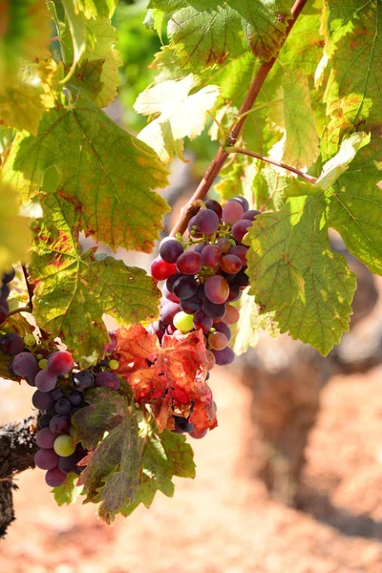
Question: Please estimate the real-world length of the bunch of grapes at 204,277, taking its longest visible dimension.
Answer: Approximately 14.2 cm

Question: Estimate the grape stem at 272,162's real width, not how big it looks in the image.
Answer: Approximately 0.3 cm

Question: how wide the bunch of grapes at 204,277 is?
Answer: Approximately 6.2 cm

Question: What length does the red leaf at 168,375 have?
Answer: Approximately 8.5 cm

Question: Please tell me how long the grape stem at 272,162 is.
Answer: Approximately 6.1 cm

Question: Compute the depth of the red leaf at 168,375 in camera coordinates.
Answer: Approximately 64.7 cm

